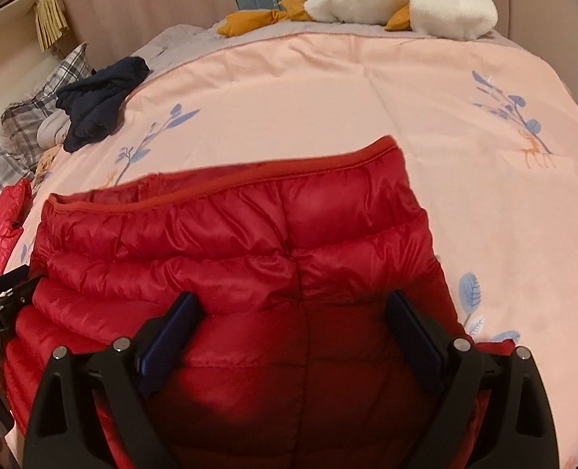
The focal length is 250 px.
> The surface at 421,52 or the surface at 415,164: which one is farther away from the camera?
the surface at 421,52
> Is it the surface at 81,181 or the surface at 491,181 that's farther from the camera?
the surface at 81,181
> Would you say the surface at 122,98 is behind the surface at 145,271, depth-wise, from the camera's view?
yes
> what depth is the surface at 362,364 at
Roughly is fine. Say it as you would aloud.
nine centimetres
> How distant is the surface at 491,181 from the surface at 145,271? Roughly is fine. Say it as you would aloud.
twenty-eight centimetres
